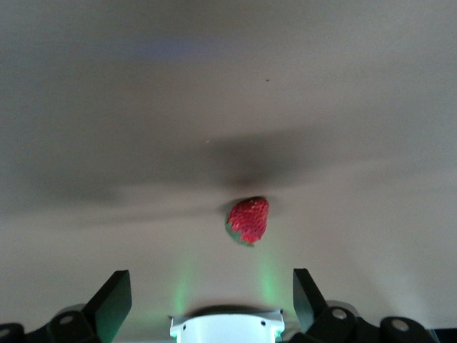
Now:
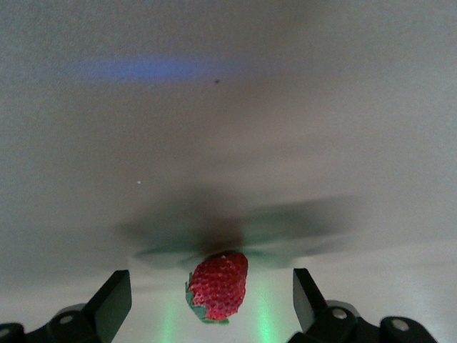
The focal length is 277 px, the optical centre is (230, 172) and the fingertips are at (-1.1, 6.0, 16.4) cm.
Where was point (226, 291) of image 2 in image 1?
[255, 221]
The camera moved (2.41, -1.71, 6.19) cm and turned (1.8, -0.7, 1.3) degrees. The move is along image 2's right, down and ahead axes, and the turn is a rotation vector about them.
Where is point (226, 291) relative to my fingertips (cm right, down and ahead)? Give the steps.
Match in image 1: (255, 221)
Lens distortion: small
With the camera's turn undone = (255, 221) rotated by (-1.8, 0.7, -1.3) degrees = (260, 229)
Disparity in y = 229 − 291 = -62 px
Pixels from centre = 229 − 172 = 57 px
Depth = (focal length × move down − pixels from centre × move ahead) / disparity = (277 × (-1.71) − 57 × 6.19) / (-62) = (-473.67 − 352.83) / (-62) = -826.5 / (-62) = 13.3 cm
Right of the camera = (x − centre x) × depth / focal length = (226 − 230) × 13.3 / 277 = -0.2 cm
Down from the camera = (y − centre y) × depth / focal length = (291 − 172) × 13.3 / 277 = 5.7 cm
From the fingertips = (right, down, depth) − fingertips = (-0.2, 5.7, 13.3) − (-1.1, 6.0, 16.4) = (0.9, -0.3, -3.1) cm
If I closed now, would that point be between the fingertips? maybe
